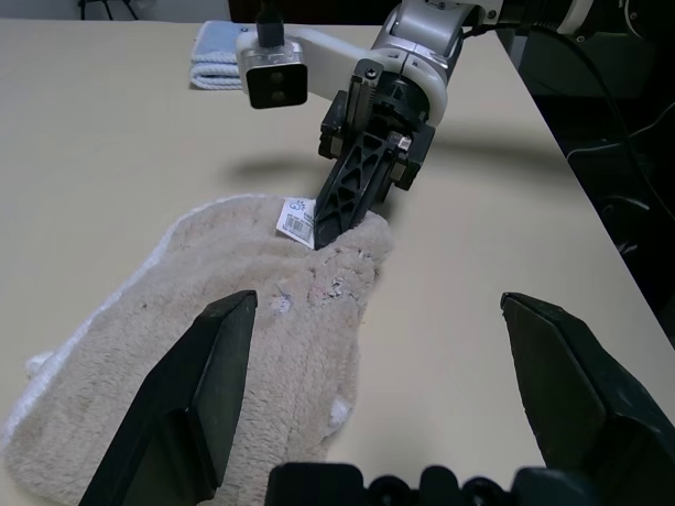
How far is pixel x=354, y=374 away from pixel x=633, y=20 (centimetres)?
It comes to 30.9 centimetres.
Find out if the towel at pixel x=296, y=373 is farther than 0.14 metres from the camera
yes
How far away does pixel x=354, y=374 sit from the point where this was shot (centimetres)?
It's about 21.7 centimetres away.
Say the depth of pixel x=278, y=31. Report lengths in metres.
Depth: 0.287 metres.
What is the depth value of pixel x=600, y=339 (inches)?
About 9.2 inches.
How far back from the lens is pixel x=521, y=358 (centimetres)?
Estimated at 10.6 centimetres.
